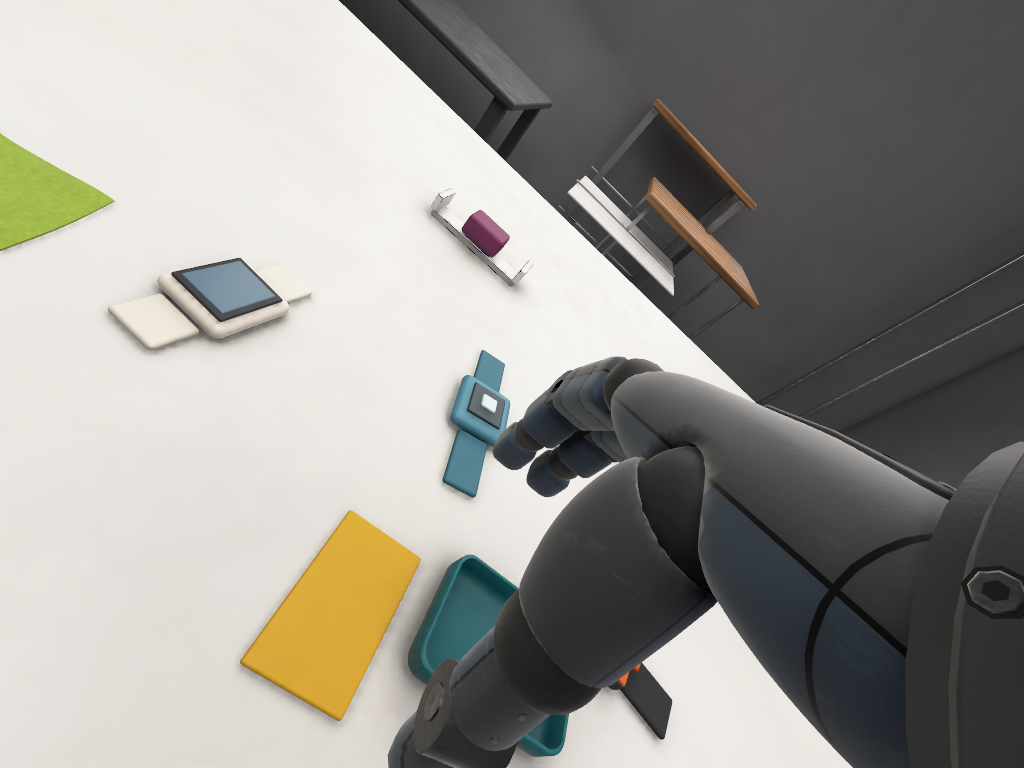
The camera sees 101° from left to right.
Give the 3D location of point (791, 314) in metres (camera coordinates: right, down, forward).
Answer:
(1.530, -0.380, 2.324)

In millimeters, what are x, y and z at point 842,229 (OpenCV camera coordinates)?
(1599, -748, 2054)

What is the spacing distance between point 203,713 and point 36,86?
392 millimetres

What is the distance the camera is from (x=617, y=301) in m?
0.735

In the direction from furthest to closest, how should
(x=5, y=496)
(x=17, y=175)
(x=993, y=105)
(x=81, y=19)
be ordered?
(x=993, y=105)
(x=81, y=19)
(x=17, y=175)
(x=5, y=496)

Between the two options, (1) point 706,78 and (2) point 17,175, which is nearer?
(2) point 17,175

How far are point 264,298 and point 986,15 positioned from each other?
267.2cm

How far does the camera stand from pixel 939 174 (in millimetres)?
1849

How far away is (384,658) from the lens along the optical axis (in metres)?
0.215

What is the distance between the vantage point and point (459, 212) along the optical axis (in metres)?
0.555

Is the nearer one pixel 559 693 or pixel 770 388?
pixel 559 693

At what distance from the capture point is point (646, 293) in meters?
2.490

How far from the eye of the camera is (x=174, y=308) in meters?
0.246

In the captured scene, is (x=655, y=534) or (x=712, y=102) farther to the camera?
(x=712, y=102)

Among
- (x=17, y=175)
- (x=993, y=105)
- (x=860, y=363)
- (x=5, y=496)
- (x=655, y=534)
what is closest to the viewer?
(x=655, y=534)

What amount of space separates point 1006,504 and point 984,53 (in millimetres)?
2705

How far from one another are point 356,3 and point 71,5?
245.1 centimetres

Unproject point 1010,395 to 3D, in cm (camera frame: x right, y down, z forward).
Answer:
(233.7, 5.4, 198.9)

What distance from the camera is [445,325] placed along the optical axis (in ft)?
1.314

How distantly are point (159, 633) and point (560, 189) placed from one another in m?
2.481

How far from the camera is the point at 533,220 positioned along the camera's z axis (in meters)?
0.707

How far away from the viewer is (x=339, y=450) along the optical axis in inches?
10.38

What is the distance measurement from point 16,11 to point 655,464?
52.3 cm
